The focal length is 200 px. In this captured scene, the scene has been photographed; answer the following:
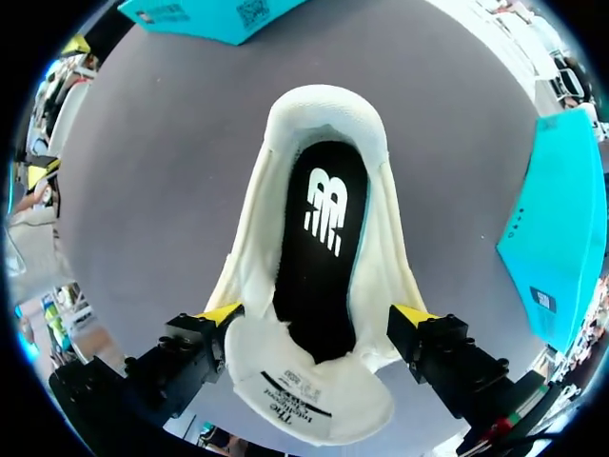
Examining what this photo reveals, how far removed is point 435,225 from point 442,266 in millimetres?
47

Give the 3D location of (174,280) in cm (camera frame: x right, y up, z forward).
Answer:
(-17.6, -5.7, 19.6)

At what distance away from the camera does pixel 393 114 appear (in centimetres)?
16.4

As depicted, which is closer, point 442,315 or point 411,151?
point 411,151

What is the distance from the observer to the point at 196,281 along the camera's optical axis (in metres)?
0.195

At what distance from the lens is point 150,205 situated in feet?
0.597

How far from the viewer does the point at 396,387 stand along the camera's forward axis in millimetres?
219

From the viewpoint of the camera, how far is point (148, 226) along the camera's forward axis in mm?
186

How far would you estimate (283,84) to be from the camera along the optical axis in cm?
16.0

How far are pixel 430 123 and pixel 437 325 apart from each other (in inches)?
7.67

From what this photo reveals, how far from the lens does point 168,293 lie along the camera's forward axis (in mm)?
200

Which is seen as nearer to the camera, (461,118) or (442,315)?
(461,118)

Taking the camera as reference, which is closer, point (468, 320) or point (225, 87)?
point (225, 87)

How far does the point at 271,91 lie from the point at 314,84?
0.144ft

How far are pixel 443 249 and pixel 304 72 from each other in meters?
0.238

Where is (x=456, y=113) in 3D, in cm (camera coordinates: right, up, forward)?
(16.0, 13.9, 15.9)

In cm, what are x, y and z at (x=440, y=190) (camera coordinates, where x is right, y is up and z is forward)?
(12.6, 4.4, 17.5)

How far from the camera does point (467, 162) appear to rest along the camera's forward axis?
168 mm

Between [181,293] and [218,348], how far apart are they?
178 mm

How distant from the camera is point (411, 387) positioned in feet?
0.723

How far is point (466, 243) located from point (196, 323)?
0.825 feet
